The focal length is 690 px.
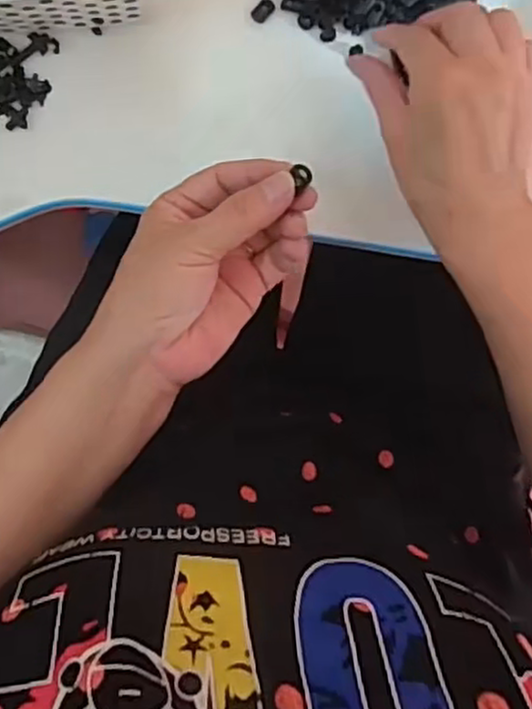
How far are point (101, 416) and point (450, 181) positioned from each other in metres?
0.21

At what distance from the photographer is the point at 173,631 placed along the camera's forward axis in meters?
0.26

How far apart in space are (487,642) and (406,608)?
2.7 cm

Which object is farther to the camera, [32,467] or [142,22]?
[142,22]

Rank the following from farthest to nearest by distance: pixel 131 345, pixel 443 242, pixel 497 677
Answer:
pixel 443 242
pixel 131 345
pixel 497 677

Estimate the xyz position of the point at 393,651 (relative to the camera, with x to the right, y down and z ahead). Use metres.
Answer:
(0.040, 0.095, 0.269)

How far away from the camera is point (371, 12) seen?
40.5 cm

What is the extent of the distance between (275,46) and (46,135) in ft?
0.52

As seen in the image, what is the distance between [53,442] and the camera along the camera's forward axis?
33.0 cm

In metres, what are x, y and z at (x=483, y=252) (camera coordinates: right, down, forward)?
(0.108, -0.055, 0.363)

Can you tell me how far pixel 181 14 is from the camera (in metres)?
0.40

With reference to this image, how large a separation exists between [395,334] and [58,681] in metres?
0.28

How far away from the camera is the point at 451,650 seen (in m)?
0.27

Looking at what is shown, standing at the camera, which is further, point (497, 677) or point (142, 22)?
point (142, 22)

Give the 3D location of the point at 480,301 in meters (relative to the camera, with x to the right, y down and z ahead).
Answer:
(0.107, -0.032, 0.374)

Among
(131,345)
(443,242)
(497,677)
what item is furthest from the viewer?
(443,242)

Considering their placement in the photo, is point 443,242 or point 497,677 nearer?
point 497,677

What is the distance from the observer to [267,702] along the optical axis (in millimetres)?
250

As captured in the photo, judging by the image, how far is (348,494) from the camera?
1.442ft

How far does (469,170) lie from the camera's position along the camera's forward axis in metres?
0.35

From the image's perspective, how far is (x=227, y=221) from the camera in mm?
315

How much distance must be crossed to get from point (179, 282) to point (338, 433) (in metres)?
0.17

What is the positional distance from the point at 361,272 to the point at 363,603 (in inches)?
8.63
